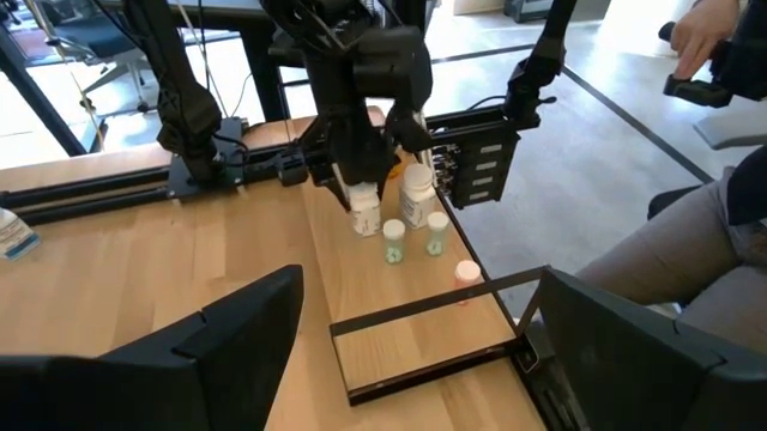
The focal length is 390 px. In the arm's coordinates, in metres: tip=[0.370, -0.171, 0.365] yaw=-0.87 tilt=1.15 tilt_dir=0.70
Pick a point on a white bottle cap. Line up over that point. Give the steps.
White bottle cap: at (392, 226)
Going straight down, the gripper lands: below the image
Gap right in the image ~ -0.004 m
Gap up in the image ~ 0.267 m
Image right, in the arm's axes = (cos(yaw), sin(yaw)) = (cos(-0.87), sin(-0.87)) = (0.645, -0.764)
Image up, in the arm's axes = (-sin(yaw), cos(yaw)) = (0.764, 0.645)
Move = gap right * image right + gap up * image up = -0.004 * (0.645, -0.764) + 0.267 * (0.764, 0.645) = (0.201, 0.175) m
Goal = tip + move = (0.370, -0.171) + (0.201, 0.175) = (0.571, 0.004) m
Length of the move = sqrt(0.201**2 + 0.175**2) = 0.267 m
Lined up before the move (within 0.02 m)? 0.267 >= 0.02, so no
